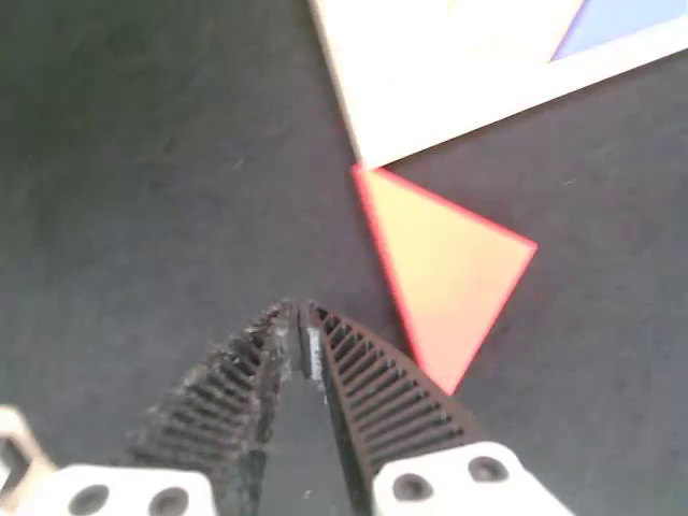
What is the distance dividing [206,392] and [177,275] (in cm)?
6.8

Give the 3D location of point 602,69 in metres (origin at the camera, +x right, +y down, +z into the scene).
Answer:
(0.089, -0.061, 0.165)

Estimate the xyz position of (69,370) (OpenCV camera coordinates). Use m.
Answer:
(-0.085, 0.038, 0.156)

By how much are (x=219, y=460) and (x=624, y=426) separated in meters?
0.211

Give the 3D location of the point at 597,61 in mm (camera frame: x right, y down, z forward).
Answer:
(87, -63, 163)

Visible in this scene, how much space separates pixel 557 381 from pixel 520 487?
0.147 metres

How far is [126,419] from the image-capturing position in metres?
0.164

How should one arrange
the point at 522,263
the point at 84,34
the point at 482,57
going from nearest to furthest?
the point at 84,34 → the point at 482,57 → the point at 522,263

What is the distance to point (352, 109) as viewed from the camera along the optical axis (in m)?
0.150

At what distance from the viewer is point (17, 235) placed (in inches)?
5.55

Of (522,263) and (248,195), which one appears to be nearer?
(248,195)

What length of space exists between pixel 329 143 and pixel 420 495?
0.349 feet

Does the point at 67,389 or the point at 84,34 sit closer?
the point at 84,34

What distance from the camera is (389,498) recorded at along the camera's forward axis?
72mm

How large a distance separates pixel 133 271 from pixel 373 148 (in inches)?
3.29

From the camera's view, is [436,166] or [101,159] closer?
[101,159]

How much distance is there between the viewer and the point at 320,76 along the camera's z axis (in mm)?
146

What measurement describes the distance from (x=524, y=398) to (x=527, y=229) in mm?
73

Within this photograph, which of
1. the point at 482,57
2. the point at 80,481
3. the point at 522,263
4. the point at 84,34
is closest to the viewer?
the point at 80,481

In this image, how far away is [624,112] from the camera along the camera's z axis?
0.174m

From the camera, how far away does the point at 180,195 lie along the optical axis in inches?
5.81

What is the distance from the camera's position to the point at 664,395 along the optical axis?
22.4 cm

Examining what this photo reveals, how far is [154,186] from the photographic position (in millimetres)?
145
